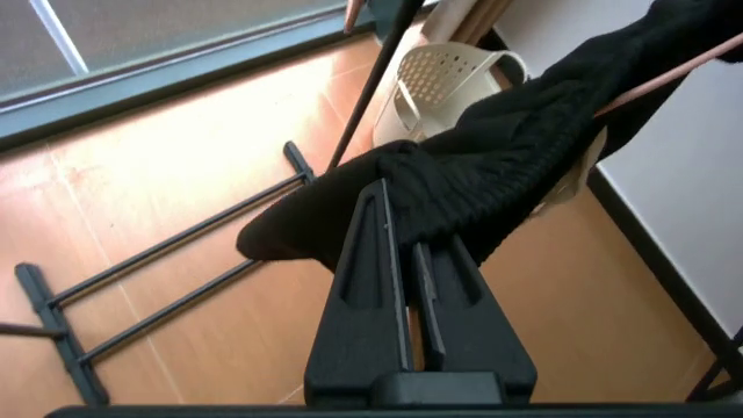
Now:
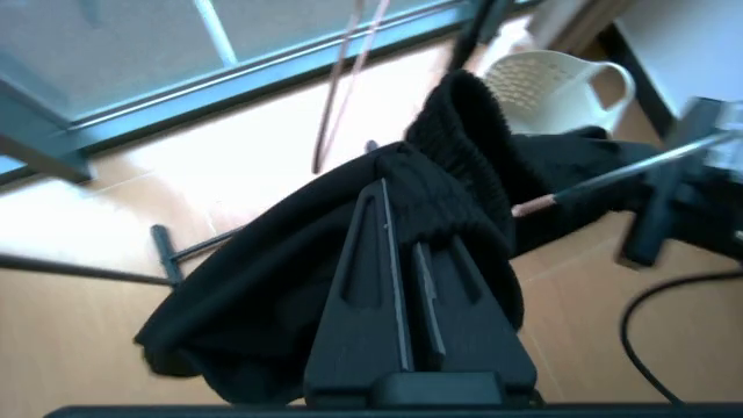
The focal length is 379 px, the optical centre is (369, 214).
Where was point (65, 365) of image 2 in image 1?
out of view
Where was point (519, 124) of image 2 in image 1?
[429, 119]
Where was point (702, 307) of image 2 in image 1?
[599, 266]
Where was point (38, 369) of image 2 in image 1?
out of view
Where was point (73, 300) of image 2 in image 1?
out of view
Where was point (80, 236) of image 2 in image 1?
out of view
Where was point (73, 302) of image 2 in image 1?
out of view
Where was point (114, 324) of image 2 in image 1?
out of view
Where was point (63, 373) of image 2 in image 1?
out of view
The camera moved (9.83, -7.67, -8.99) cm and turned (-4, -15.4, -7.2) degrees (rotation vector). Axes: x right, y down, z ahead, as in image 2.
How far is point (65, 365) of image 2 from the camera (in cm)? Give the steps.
In image 1: out of view, so can't triangulate
Depth ≈ 109.8 cm
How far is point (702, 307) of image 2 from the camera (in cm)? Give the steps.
In image 1: (599, 266)
Lens distortion: small
Corrected for the turn = (599, 266) rotated by (4, 15.4, 7.2) degrees = (756, 290)
Parallax in x = 756 - 702 = 54 px
Pixels from centre = 756 - 369 = 387 px
Depth = (focal length * move right - pixels from centre * move ahead) / parallax = (379 * 9.83 - 387 * (-8.99)) / 54 = (3725.57 - (-3479.13)) / 54 = 7204.7 / 54 = 133.4 cm
